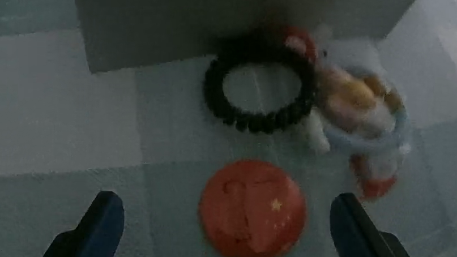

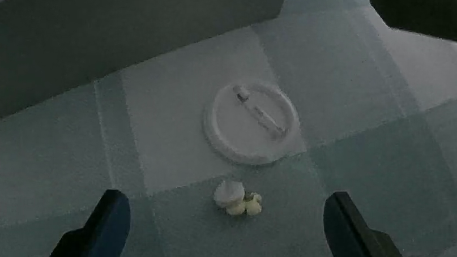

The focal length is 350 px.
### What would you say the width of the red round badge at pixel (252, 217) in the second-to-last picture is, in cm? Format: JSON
{"estimate_cm": 4.3}

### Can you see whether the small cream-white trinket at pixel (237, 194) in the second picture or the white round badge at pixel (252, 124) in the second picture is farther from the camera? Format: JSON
{"estimate": "white round badge"}

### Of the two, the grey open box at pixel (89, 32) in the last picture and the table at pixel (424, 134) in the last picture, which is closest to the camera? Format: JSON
{"estimate": "grey open box"}

